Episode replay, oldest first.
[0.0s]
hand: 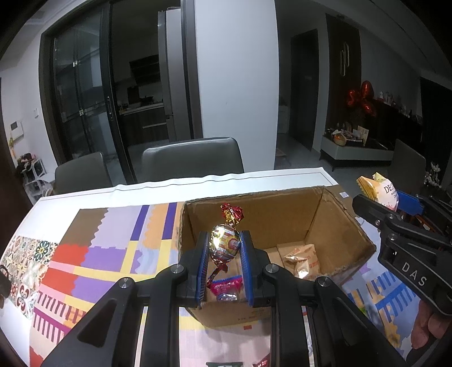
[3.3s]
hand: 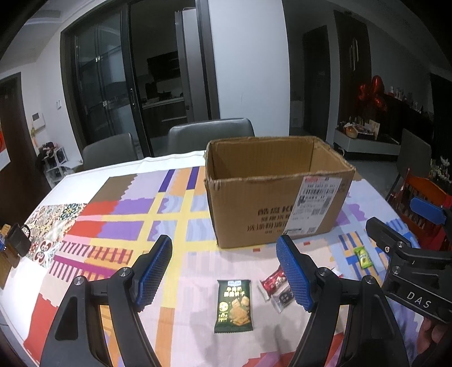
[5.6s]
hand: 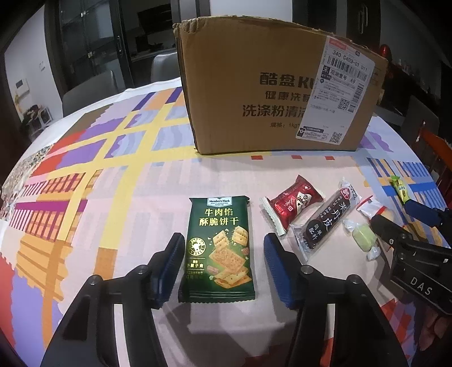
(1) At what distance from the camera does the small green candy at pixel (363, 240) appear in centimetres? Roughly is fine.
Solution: 12 centimetres.
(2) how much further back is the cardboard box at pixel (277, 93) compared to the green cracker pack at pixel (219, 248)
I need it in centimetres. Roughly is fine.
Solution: 2 centimetres.
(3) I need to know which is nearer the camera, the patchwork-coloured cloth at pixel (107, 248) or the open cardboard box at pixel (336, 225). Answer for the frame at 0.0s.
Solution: The open cardboard box.
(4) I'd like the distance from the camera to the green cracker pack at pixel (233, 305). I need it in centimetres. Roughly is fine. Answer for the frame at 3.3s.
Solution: 21 centimetres.
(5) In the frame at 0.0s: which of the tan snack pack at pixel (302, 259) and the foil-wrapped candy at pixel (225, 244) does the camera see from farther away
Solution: The tan snack pack.
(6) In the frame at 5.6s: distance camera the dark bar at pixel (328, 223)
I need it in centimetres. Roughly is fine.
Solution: 12 centimetres.
